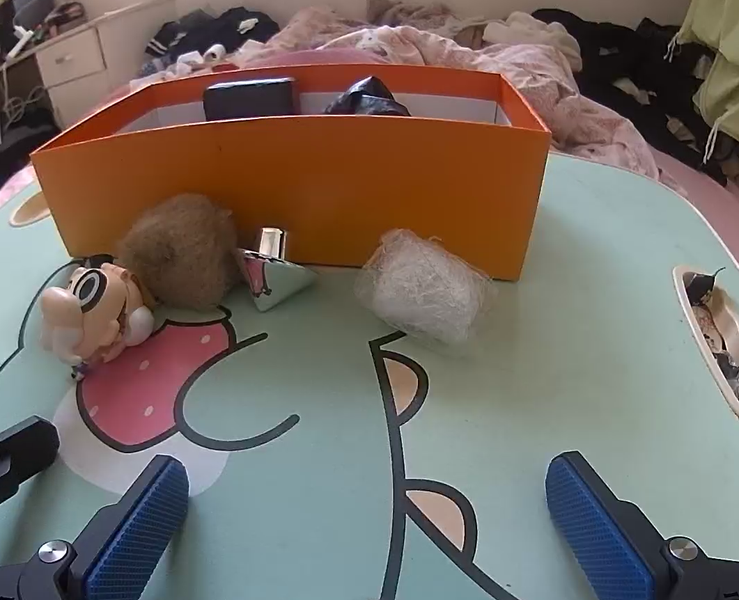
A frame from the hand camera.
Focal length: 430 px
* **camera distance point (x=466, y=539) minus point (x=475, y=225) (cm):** -6.3
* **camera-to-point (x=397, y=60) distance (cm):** 57.9
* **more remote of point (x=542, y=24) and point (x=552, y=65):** point (x=542, y=24)
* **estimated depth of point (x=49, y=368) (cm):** 14.3
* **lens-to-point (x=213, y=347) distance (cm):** 15.2
